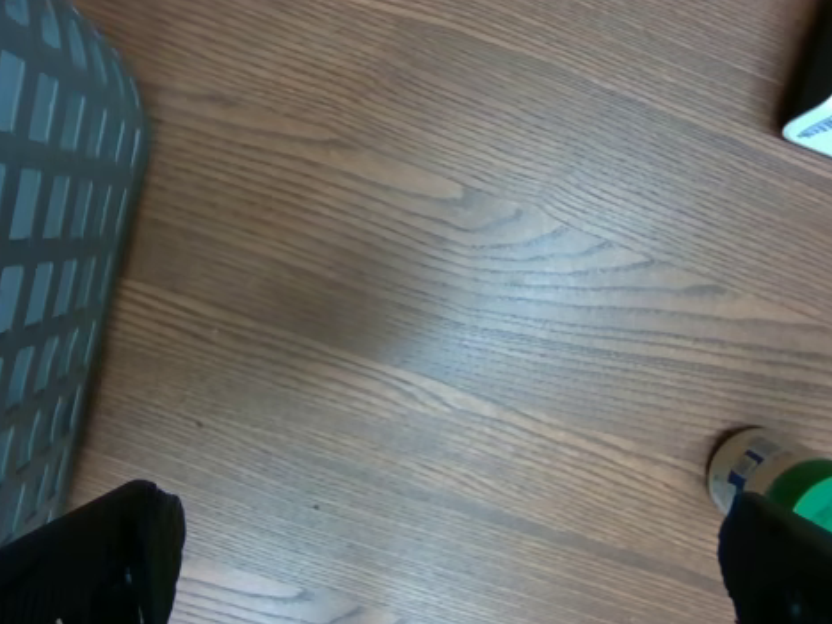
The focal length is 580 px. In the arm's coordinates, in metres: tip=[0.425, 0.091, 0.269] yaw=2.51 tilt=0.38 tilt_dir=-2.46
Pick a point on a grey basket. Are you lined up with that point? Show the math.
Grey basket: at (9, 125)
Going straight down, the gripper lands at: (399, 326)
Error right in the picture ≈ -0.132 m
Error up in the picture ≈ 0.084 m
Picture right, in the arm's axes = (cos(yaw), sin(yaw)) = (cos(2.51), sin(2.51)) = (-0.807, 0.590)
Picture up, in the arm's axes = (-sin(yaw), cos(yaw)) = (-0.590, -0.807)
Move = error right × picture right + error up × picture up = -0.132 × (-0.807, 0.590) + 0.084 × (-0.590, -0.807) = (0.057, -0.146) m
New position = tip + move = (0.425, 0.091) + (0.057, -0.146) = (0.482, -0.055) m
Length of the move = √(0.057² + (-0.146)²) = 0.157 m
Lined up (within 0.02 m)? 0.157 ≥ 0.02, so no
